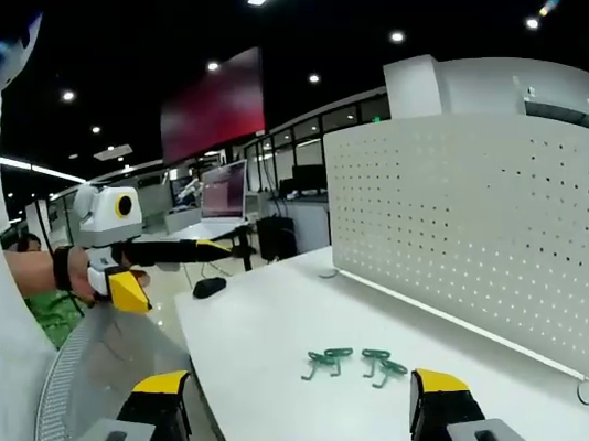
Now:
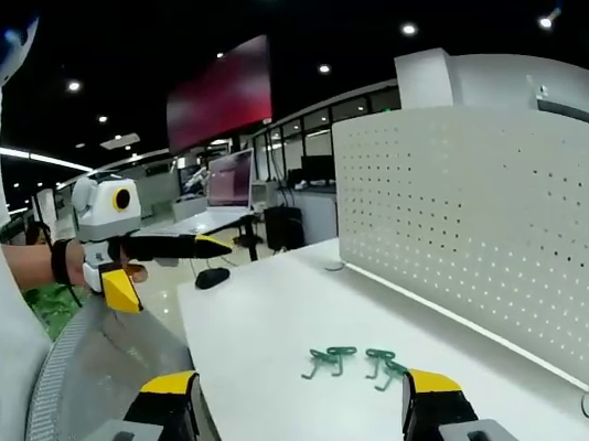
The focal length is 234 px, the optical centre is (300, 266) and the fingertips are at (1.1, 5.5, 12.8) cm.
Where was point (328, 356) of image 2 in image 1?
[325, 358]
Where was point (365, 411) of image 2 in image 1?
[363, 411]
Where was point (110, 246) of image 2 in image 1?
[113, 251]
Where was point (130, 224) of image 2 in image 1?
[132, 230]
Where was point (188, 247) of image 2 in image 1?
[189, 252]
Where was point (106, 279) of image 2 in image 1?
[113, 280]
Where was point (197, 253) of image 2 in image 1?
[199, 257]
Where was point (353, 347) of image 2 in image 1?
[349, 348]
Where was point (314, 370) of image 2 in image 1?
[313, 372]
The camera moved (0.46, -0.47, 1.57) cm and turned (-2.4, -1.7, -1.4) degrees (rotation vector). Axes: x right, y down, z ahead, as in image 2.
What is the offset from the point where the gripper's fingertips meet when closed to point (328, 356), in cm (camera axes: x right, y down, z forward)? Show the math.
Match in image 1: (325, 358)
Lens distortion: small
Corrected for the turn = (325, 358) rotated by (2.4, 1.7, 1.4) degrees = (329, 348)
Shift in y = 348 − 356 = -8 px, too small to triangulate
Depth by eye ≈ 31.3 cm
Right of the camera ≈ 3.9 cm
Down from the camera ≈ 12.9 cm
From the fingertips = (right, down, depth) − fingertips = (3.9, 12.9, 31.3) − (1.1, 5.5, 12.8) = (2.8, 7.4, 18.5) cm
Is that point where the fingertips would close? no
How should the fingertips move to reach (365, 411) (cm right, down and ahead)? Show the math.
Match in image 1: (363, 411)
Lens distortion: too large to triangulate
Depth by eye ≈ 23.2 cm
Right of the camera ≈ 7.8 cm
Down from the camera ≈ 17.5 cm
From the fingertips = (right, down, depth) − fingertips = (7.8, 17.5, 23.2) − (1.1, 5.5, 12.8) = (6.7, 12.0, 10.4) cm
Is that point where the fingertips would close? no
